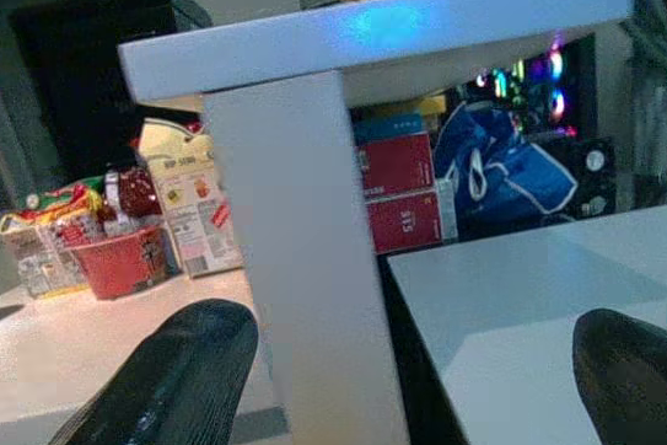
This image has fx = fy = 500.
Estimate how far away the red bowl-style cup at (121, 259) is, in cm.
67.2
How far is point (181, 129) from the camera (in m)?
0.69
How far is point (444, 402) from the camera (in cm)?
44.4
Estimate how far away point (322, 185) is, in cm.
33.0
